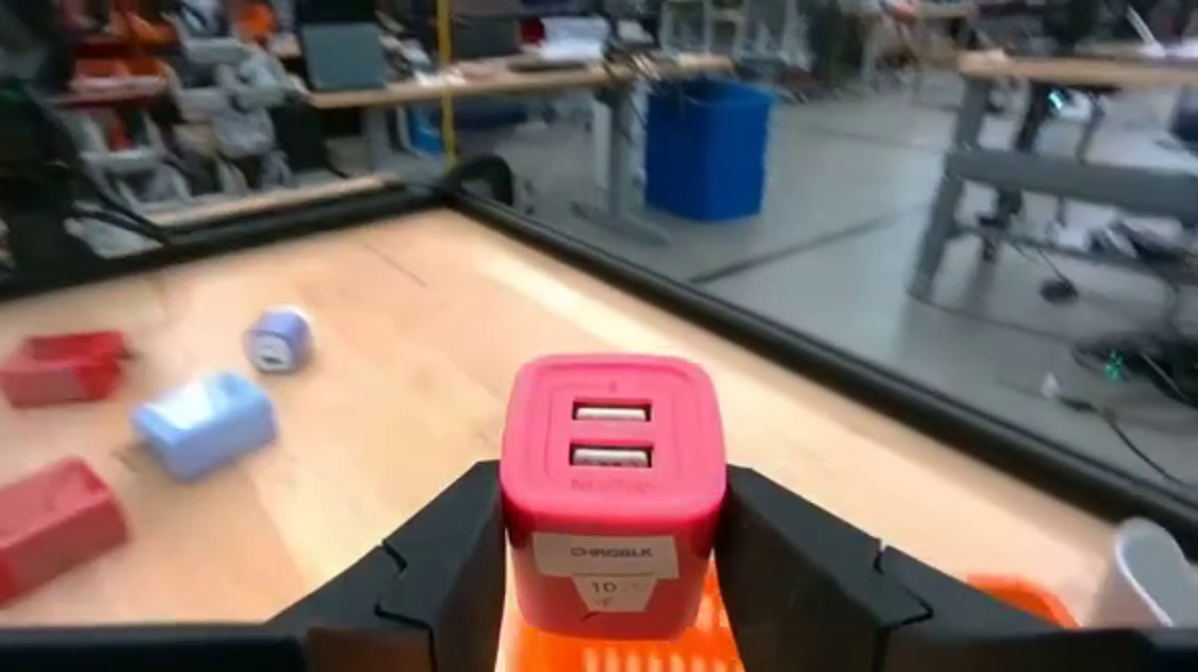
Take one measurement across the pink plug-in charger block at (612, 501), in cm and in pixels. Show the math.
Physical size ≈ 4.7 cm
Edge pixels: (612, 355), (612, 637)
Size in the image = 637 - 355 = 282 px
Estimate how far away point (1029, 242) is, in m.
2.529
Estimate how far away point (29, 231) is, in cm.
52.4
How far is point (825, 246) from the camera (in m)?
3.125
